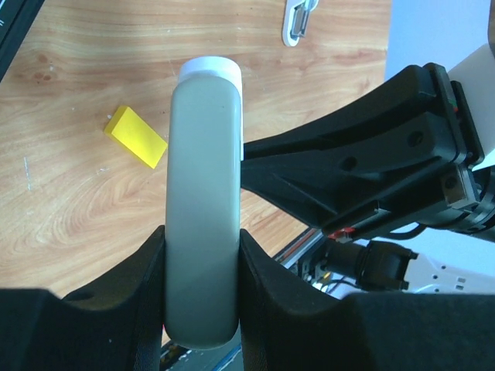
**Question:** Could you tell me how long the yellow block at column 128, row 129 is in the real world? No need to be exact. Say it as you would aloud.
**Answer:** two inches

**Question:** How far from the camera would you say the yellow block at column 128, row 129 is? No need to be exact. Say it as you would aloud.
**Answer:** ten inches

**Question:** What's the minimum gripper opening that fits around the yellow block at column 128, row 129? No need to be exact. Say it as you would aloud.
**Answer:** one inch

